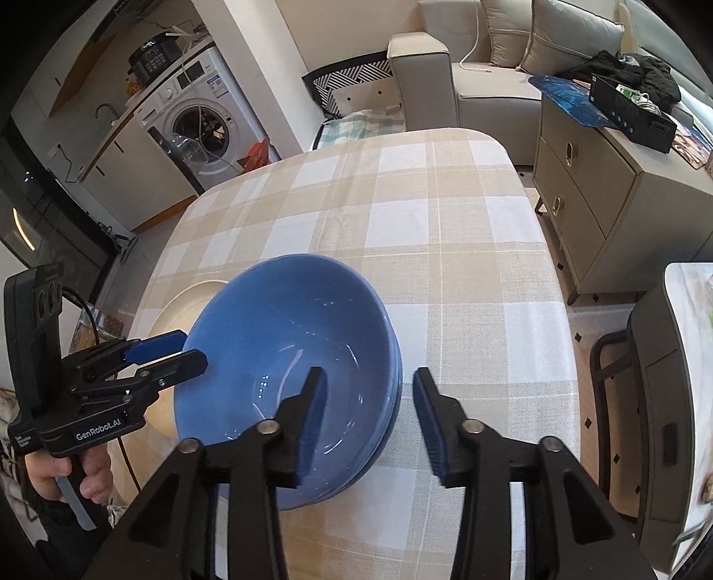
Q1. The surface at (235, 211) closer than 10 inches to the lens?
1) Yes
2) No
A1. 2) No

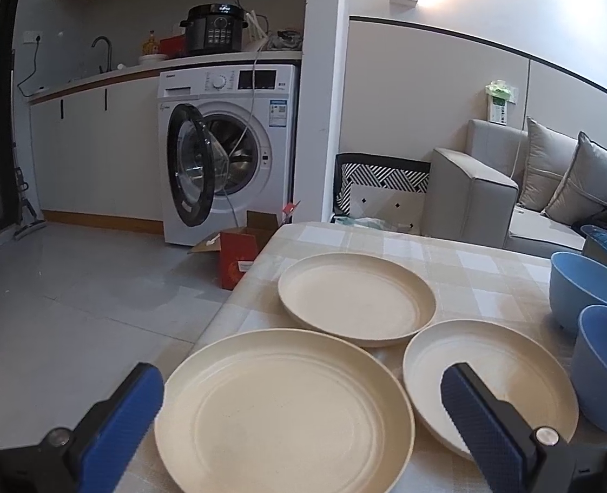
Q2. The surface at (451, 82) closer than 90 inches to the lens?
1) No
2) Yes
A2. 2) Yes

